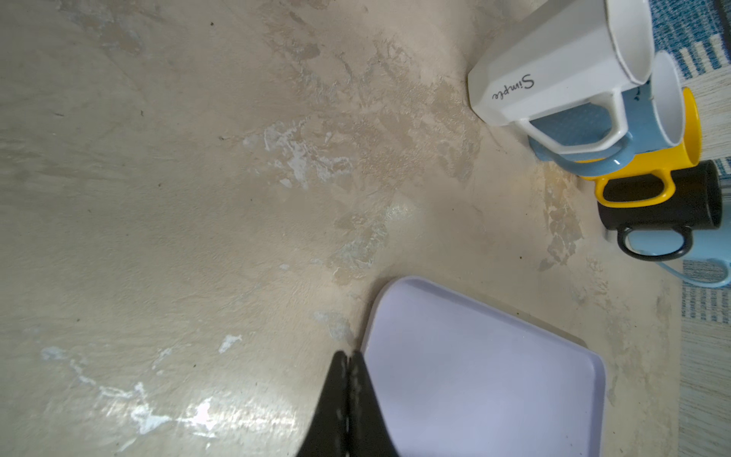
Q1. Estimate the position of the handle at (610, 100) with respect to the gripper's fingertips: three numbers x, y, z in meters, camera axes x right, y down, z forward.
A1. [0.182, -0.130, 0.085]

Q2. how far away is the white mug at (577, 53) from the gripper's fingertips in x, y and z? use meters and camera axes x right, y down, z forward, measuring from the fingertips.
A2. [0.152, -0.157, 0.077]

